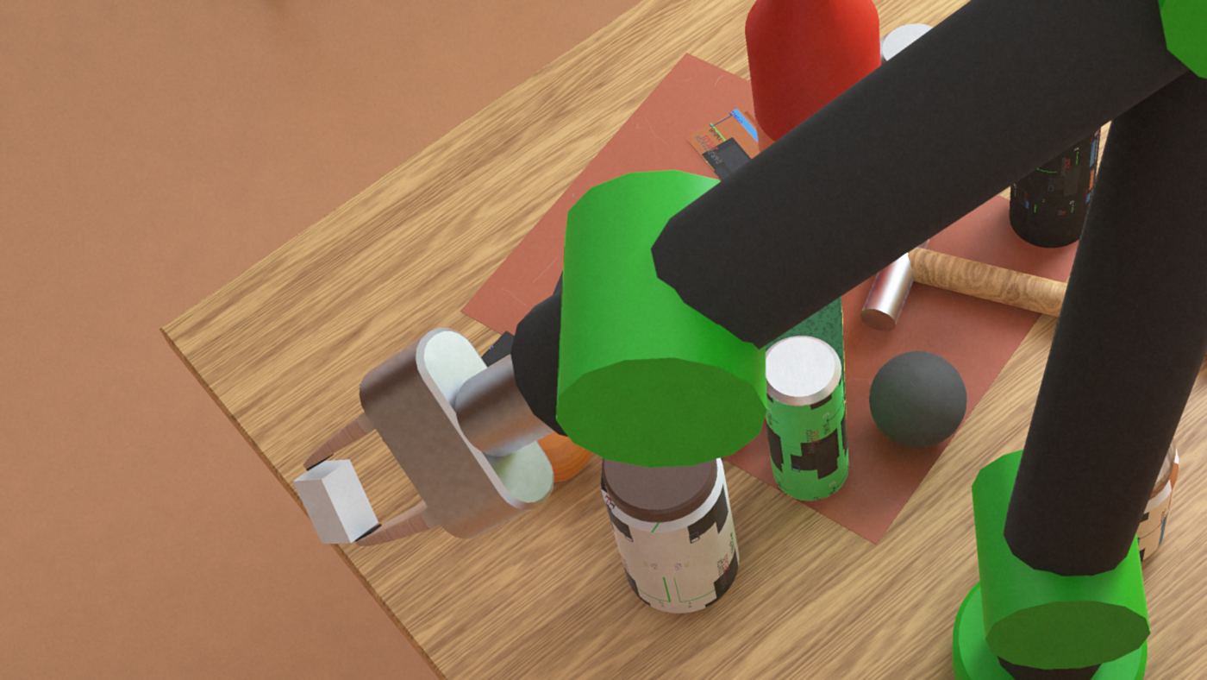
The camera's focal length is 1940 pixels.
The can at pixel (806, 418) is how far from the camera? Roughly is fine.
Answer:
1.2 m
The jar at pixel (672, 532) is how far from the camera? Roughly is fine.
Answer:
1.2 m
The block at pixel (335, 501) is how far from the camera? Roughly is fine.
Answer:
1.1 m
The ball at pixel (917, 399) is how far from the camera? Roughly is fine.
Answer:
1.3 m
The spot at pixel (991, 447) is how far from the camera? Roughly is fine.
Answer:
1.3 m
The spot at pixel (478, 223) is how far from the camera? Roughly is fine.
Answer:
1.5 m
